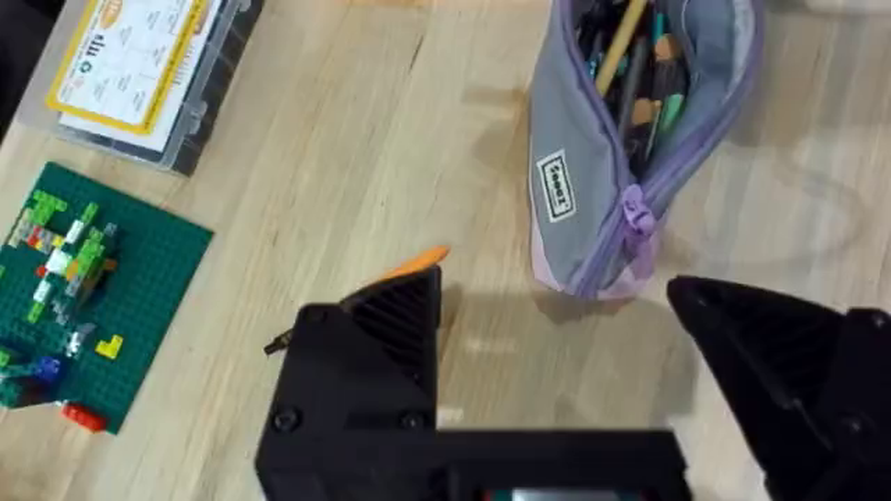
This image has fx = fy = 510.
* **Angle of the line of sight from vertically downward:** 13 degrees
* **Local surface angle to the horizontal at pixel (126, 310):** 2 degrees
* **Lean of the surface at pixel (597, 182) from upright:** 30 degrees
